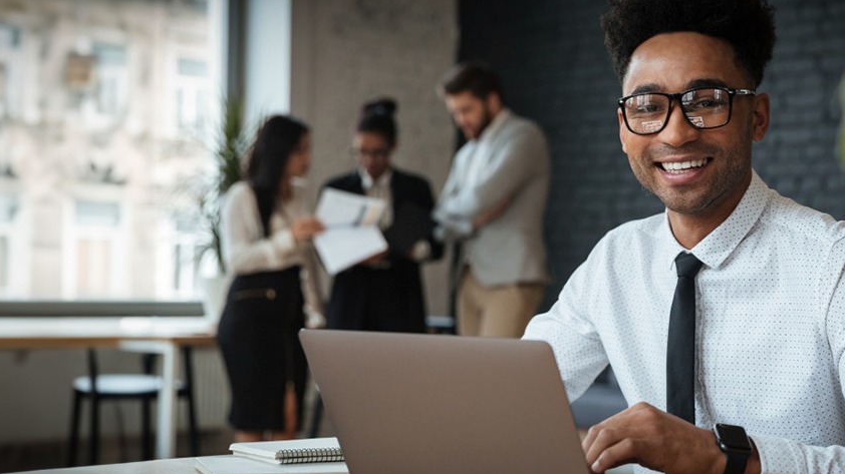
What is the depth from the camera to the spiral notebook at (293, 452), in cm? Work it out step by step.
Edges: (233, 454), (342, 447)
Physical span parallel to the image plane ≈ 13.0 cm
Span in the image = √((342 - 233)² + (454 - 447)²) = 109 px
Focal length ≈ 1250 px
Depth = focal length · physical span / span in the image = 1250 · 13.0 / 109 = 149.1 cm
